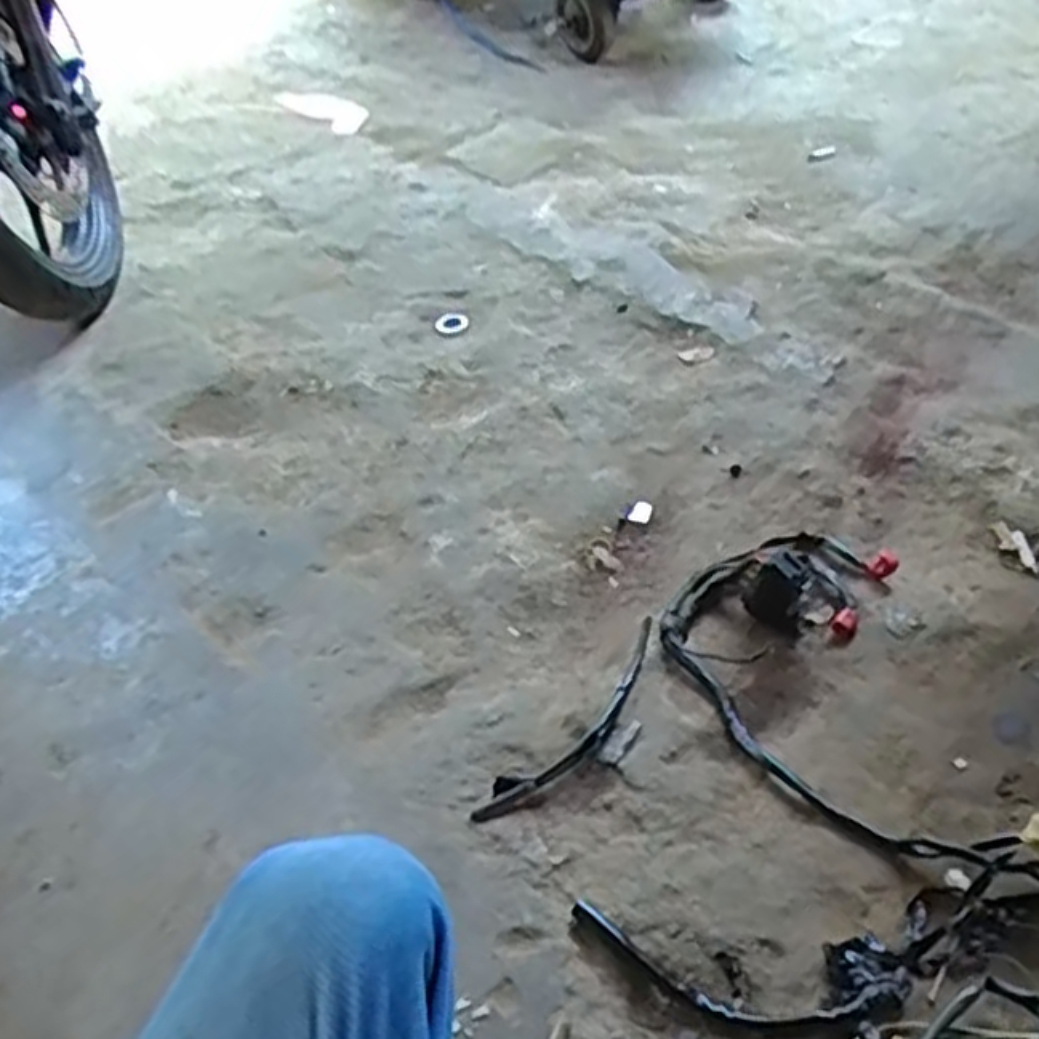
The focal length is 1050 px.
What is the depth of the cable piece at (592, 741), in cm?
98.7
